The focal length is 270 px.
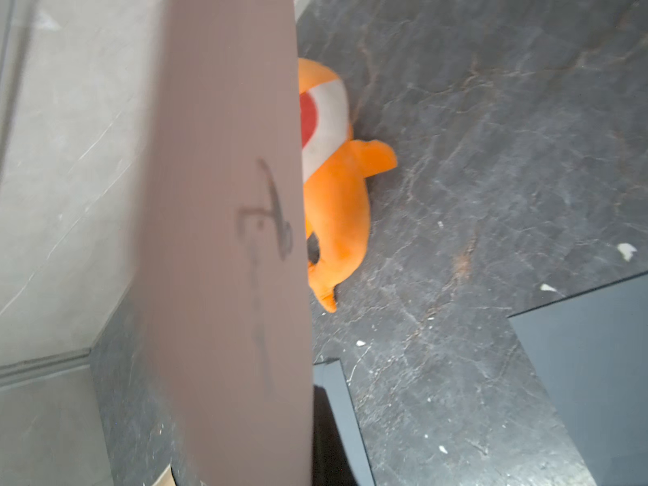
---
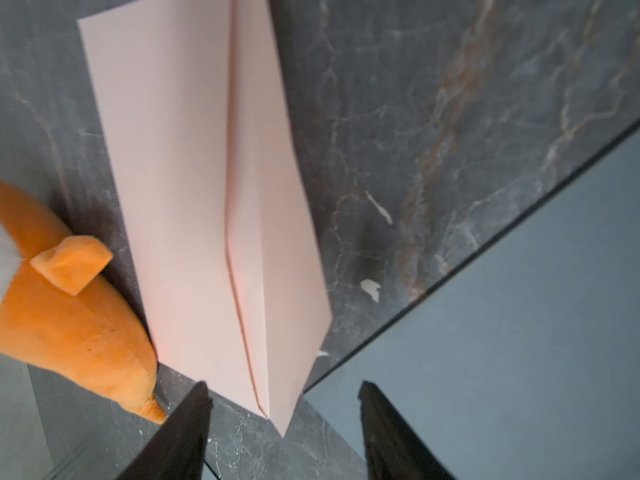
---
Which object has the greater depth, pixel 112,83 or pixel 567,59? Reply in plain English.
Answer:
The farther one is pixel 112,83.
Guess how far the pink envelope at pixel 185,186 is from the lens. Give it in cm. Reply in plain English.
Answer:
It's roughly 13.9 cm from the lens.
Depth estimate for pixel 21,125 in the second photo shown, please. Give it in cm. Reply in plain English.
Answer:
Maybe 18.1 cm.
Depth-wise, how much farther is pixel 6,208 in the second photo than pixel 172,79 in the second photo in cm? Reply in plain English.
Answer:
Pixel 6,208 in the second photo sits 2.7 cm further back.
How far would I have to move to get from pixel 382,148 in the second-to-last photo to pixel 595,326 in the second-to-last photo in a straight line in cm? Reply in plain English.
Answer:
My estimate is 19.6 cm.
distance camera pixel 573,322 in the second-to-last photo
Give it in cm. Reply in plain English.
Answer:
That's 19.9 cm.
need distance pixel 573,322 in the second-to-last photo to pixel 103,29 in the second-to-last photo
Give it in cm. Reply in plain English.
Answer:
Around 49.3 cm, point to point.
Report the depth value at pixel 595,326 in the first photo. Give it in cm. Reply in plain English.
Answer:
That's 19.3 cm.
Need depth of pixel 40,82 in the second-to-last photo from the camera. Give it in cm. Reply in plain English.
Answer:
Roughly 28.1 cm.
